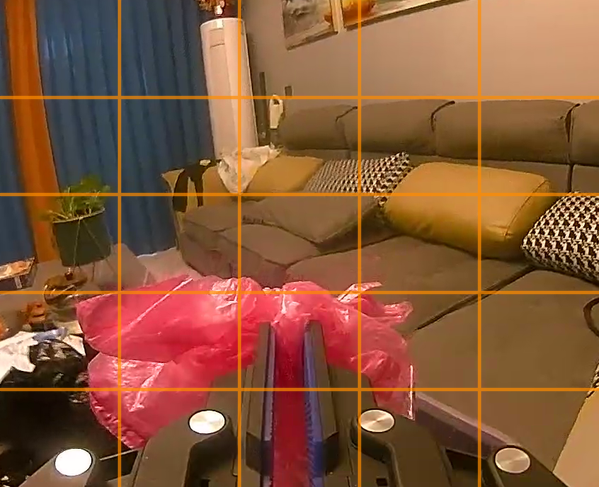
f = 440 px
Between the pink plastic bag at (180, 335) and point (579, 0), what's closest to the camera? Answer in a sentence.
Of the pink plastic bag at (180, 335) and point (579, 0), the one in front from the camera's view is the pink plastic bag at (180, 335).

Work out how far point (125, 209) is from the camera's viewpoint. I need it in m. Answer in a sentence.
The estimated depth of point (125, 209) from the camera is 3.03 m.

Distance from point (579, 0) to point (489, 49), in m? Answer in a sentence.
The vector from point (489, 49) to point (579, 0) has a length of 0.49 m.

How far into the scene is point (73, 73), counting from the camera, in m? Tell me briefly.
Measured from the camera, point (73, 73) is 2.65 m away.

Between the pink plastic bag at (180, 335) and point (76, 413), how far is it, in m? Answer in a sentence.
The direct distance between point (76, 413) and the pink plastic bag at (180, 335) works out to 0.06 m.

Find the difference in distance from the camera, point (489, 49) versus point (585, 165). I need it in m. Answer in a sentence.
Behind point (585, 165), at a greater camera distance, sits point (489, 49), by 0.37 m.

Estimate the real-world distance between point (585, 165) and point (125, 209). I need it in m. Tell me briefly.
As the crow flies, point (585, 165) to point (125, 209) is 2.87 m.

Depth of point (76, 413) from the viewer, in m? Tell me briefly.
The camera sees point (76, 413) at a depth of 0.14 m.

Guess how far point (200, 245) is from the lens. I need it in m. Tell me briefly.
The range from the camera to point (200, 245) is 2.32 m.

